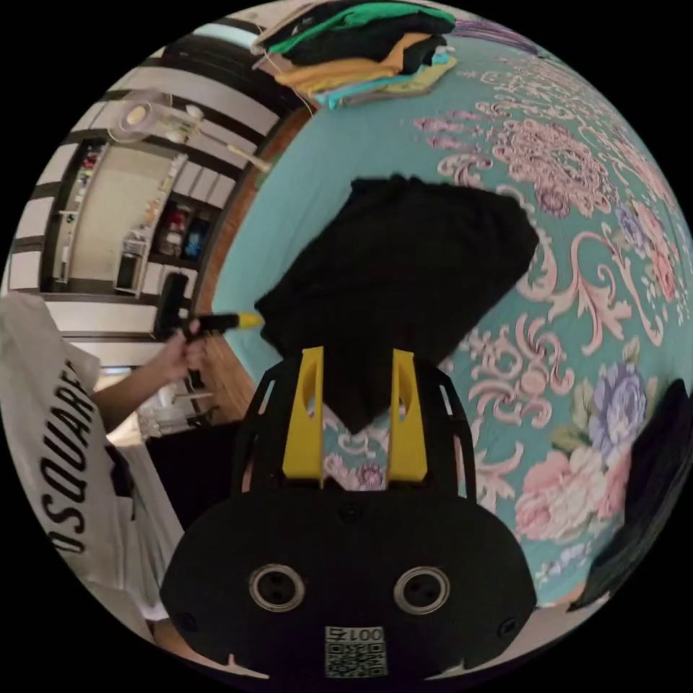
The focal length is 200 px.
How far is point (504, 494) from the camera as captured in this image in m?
0.187

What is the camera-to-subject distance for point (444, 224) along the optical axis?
0.769 feet

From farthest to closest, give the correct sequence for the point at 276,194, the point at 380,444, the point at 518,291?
the point at 276,194, the point at 380,444, the point at 518,291

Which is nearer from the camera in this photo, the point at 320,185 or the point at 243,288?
the point at 320,185

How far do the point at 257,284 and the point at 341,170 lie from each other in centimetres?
33.7

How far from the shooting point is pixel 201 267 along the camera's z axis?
6.856ft

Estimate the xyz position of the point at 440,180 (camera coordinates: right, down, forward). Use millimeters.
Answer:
(146, -274, 232)

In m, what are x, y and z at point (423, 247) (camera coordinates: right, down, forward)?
(0.104, -0.147, 0.252)

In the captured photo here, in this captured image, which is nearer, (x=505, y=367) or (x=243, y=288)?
(x=505, y=367)

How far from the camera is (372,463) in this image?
0.944 feet

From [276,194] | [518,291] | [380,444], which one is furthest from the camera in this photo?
[276,194]

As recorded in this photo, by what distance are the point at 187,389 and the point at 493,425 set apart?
3.497 m

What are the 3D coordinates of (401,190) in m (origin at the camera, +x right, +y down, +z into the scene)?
(0.085, -0.265, 0.264)

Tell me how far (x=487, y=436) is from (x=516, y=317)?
15.4cm

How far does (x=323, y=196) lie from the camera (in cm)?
36.0

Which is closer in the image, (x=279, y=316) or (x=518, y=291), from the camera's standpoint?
(x=518, y=291)

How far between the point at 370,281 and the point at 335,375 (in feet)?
0.494

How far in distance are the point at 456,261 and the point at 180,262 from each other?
2924 mm

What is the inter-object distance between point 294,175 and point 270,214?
134 millimetres

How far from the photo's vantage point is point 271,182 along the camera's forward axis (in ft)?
1.554

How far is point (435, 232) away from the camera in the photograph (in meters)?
0.242

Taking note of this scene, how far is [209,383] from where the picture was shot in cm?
213.7

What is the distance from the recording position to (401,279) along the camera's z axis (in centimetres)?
26.9
